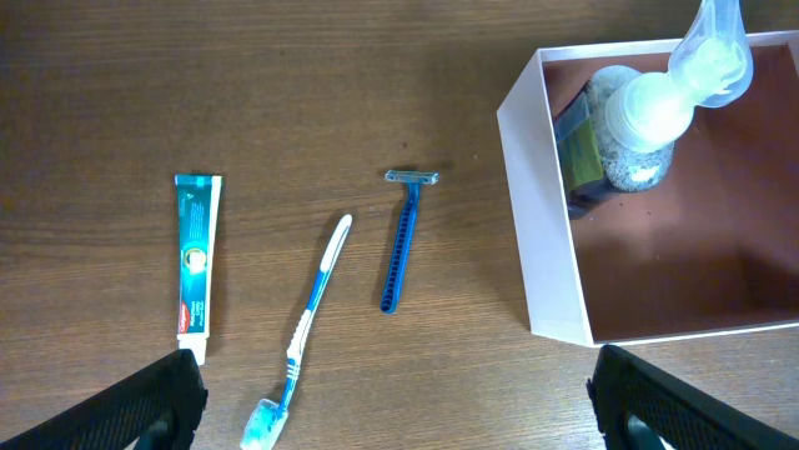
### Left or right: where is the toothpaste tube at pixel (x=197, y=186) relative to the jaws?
left

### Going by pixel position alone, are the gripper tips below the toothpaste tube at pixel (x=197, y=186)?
yes

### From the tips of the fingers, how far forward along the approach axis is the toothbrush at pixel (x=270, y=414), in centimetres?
12.9 centimetres

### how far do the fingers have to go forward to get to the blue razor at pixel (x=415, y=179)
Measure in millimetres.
242 millimetres

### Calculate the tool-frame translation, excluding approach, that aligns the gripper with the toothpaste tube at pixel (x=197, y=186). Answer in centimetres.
left 16.0 centimetres; down 4.0 centimetres

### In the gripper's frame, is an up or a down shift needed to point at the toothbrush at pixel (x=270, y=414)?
down

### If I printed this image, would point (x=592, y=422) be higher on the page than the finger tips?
no

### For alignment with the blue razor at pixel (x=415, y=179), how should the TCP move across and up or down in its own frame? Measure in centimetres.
right 1.2 centimetres; down 3.9 centimetres

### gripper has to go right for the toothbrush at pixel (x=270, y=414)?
no

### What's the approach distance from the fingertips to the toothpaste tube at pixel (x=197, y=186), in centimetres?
22.8 centimetres

